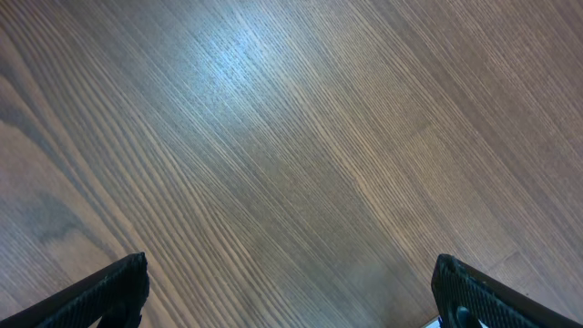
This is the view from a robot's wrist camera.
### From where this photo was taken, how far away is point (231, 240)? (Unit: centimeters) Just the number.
29

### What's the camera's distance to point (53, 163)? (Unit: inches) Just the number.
11

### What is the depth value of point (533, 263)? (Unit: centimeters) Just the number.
31

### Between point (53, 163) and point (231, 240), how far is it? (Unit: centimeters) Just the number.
18

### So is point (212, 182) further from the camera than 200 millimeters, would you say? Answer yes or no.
Yes.

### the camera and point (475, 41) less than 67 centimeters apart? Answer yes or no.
Yes.

